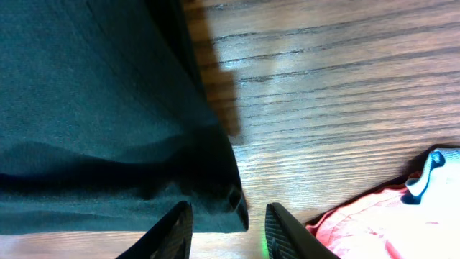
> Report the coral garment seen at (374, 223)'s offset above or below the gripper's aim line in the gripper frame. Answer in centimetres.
The up/down offset of the coral garment seen at (374, 223) from the tool axis, in the gripper's own frame, is 7.0 cm down.
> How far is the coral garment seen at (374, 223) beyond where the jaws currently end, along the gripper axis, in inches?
The forward offset of the coral garment seen at (374, 223) from the gripper's fingertips along the gripper's pointing direction is 2.4 in.
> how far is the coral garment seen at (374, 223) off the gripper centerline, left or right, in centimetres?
Measured sideways from the fingers, the position of the coral garment seen at (374, 223) is 11.3 cm to the right.
